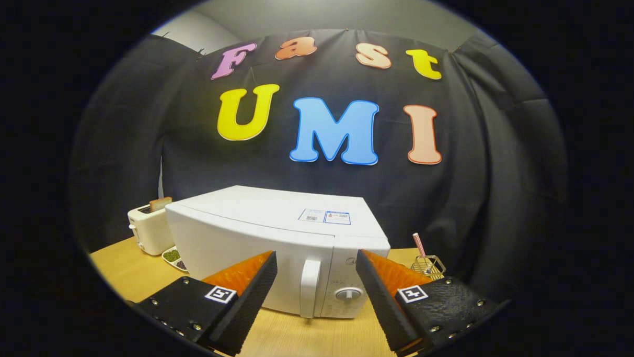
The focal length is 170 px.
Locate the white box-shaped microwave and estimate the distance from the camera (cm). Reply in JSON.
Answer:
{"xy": [273, 236], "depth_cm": 19.4}

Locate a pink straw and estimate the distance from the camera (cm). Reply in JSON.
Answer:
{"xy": [419, 245], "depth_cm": 34.7}

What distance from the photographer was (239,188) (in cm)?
44.0

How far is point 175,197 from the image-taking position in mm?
725

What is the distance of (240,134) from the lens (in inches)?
27.25

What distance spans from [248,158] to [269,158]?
0.337 ft

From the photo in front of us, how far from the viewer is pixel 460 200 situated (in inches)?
19.99

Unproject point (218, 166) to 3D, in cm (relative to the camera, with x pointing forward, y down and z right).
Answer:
(70.2, -7.0, -45.9)

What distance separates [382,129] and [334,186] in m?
0.324

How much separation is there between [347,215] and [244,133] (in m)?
0.628

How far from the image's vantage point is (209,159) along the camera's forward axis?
70.4 cm

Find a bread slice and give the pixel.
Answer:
[162,203]

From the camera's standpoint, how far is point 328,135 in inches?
25.59

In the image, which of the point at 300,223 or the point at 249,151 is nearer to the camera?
the point at 300,223

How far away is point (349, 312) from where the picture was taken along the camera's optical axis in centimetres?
19.9

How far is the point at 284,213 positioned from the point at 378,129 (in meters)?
0.537

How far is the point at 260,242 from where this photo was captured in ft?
0.632

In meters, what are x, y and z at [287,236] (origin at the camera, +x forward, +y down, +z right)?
(0.197, 0.082, -0.037)

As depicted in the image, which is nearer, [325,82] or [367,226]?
[367,226]

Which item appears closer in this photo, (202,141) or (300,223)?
(300,223)
